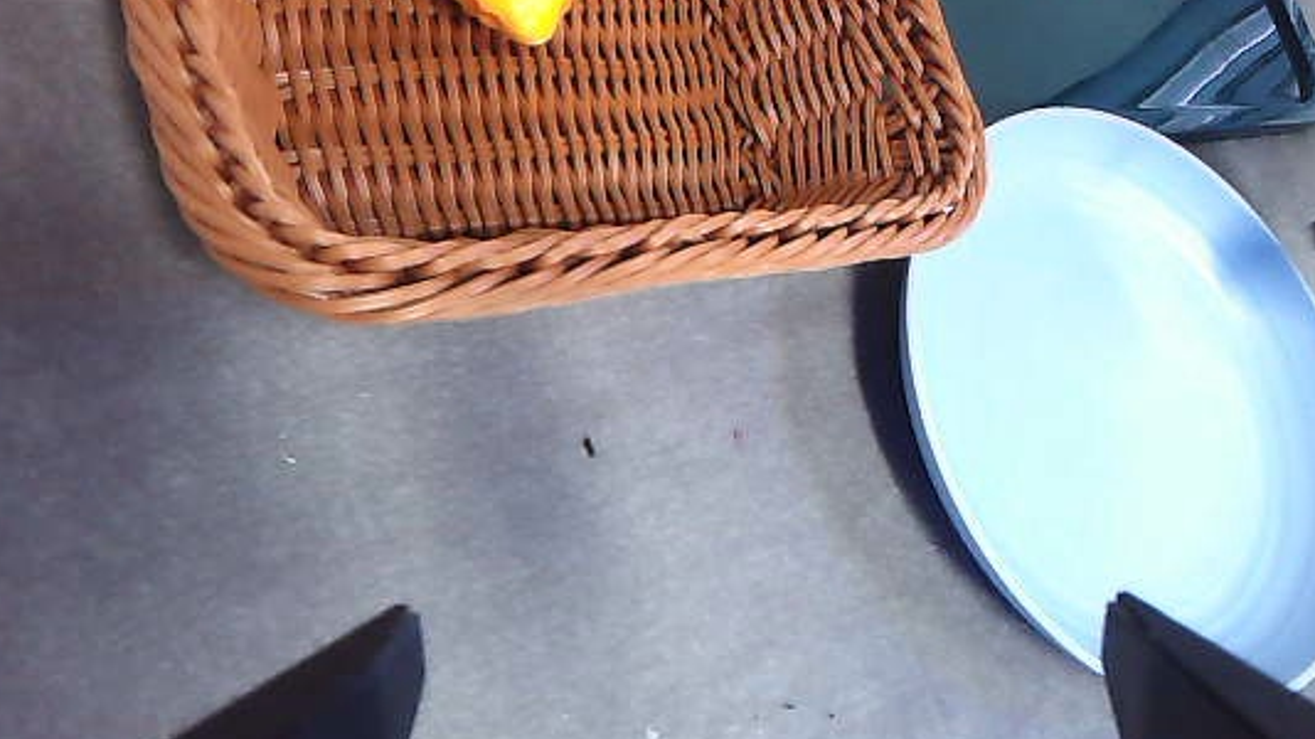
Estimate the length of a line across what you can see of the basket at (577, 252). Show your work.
Physical size ~ 19.8 cm
Edges: (126, 45), (954, 45)
Size in pixels = 954 - 126 = 828 px
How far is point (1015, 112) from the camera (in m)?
0.41
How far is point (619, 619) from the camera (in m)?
0.28
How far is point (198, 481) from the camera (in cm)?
24.1
